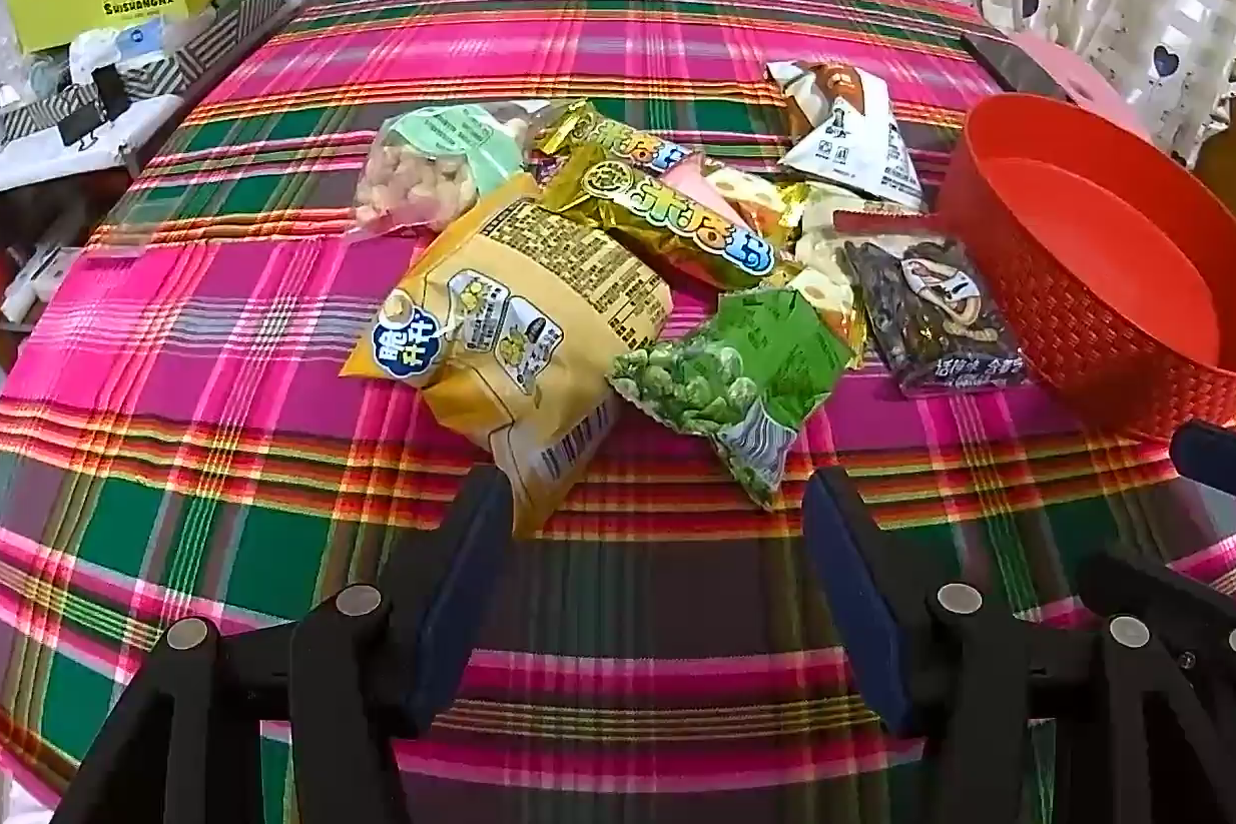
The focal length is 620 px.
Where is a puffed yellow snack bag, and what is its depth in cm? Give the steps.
Pixel: (508, 324)
Endpoints: (416, 261), (611, 424)
Apparent size = sqrt((611 - 416)^2 + (424 - 261)^2) = 254 px
Actual size: about 7.9 cm
Distance = focal length * actual size / apparent size = 620 * 7.9 / 254 = 19.3 cm
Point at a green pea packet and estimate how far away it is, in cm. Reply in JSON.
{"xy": [742, 383], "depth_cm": 17.8}
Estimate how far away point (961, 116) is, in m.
0.387
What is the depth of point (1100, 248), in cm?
29.1
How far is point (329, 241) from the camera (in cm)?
26.2
